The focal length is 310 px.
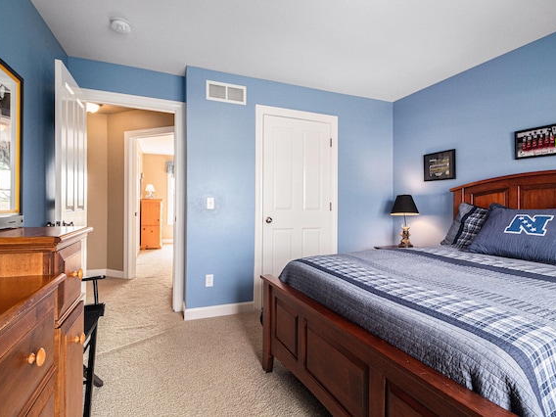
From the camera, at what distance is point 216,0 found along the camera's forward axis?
6.67 feet

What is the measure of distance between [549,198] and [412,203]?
1.23 m

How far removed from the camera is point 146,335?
2.62 metres

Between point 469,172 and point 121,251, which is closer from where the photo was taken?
point 469,172

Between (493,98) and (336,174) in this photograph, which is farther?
(336,174)

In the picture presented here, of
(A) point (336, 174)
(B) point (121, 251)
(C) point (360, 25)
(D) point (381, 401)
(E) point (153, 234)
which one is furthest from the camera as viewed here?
(E) point (153, 234)

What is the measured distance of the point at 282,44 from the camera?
8.44ft

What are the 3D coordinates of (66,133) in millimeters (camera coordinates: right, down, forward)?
(-1428, -506, 2120)

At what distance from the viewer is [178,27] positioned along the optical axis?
236 centimetres

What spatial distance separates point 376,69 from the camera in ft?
9.96

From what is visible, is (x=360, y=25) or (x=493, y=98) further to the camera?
(x=493, y=98)

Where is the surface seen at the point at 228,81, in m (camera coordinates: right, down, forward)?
(-0.50, -1.29, 3.14)

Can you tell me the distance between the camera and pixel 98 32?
2.42 m

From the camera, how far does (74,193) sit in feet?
7.78

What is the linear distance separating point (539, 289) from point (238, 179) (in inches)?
99.4

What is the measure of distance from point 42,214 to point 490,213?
128 inches

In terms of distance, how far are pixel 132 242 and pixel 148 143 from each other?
3.27 metres

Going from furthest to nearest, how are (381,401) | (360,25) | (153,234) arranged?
(153,234) > (360,25) > (381,401)

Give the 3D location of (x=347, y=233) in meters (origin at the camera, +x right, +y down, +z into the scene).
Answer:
(0.85, 0.30, 3.71)

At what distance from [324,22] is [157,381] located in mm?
2707

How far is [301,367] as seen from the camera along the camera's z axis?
1.67 m

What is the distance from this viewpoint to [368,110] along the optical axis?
3.82 m

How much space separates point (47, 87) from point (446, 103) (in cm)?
360
